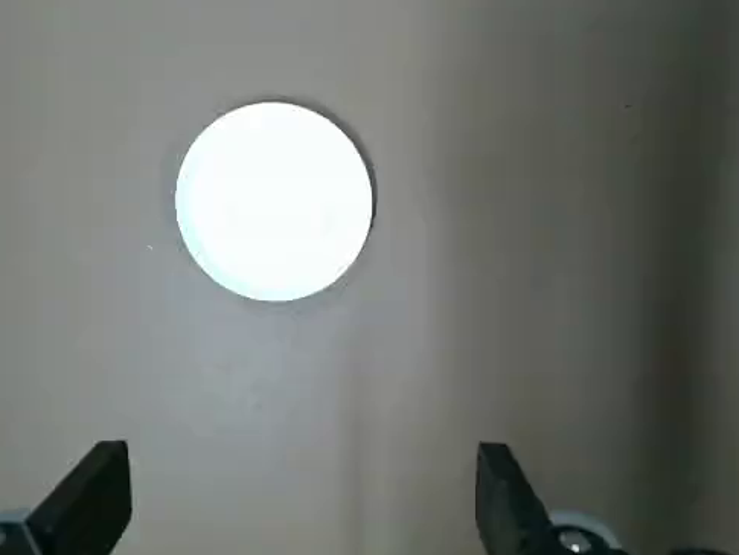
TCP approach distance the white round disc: 419 mm
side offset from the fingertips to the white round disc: Left 62 mm
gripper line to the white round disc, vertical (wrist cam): Up 71 mm
